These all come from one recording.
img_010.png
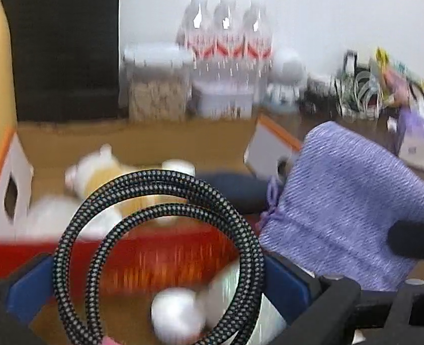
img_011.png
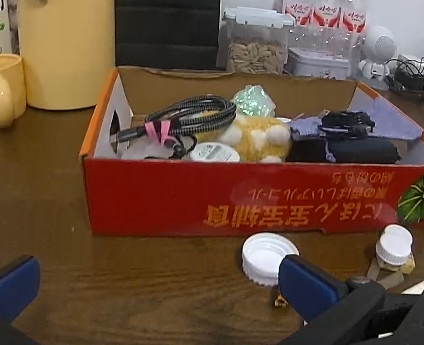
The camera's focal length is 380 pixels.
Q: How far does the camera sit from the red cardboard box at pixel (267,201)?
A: 0.279 m
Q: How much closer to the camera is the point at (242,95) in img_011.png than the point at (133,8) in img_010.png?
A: 0.243 m
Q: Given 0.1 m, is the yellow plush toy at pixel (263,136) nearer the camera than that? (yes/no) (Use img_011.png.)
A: no
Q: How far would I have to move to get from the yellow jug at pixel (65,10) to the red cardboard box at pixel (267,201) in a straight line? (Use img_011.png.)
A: 0.347 m
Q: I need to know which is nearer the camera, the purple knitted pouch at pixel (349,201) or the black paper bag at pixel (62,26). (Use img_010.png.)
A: the purple knitted pouch
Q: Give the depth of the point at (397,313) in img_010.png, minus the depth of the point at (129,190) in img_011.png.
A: -0.179 m
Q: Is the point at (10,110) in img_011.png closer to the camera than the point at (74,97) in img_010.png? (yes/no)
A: yes
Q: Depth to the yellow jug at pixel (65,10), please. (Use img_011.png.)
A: 0.418 m
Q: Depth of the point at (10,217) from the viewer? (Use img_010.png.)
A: 0.312 m
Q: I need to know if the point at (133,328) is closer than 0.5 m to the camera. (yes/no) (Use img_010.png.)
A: yes
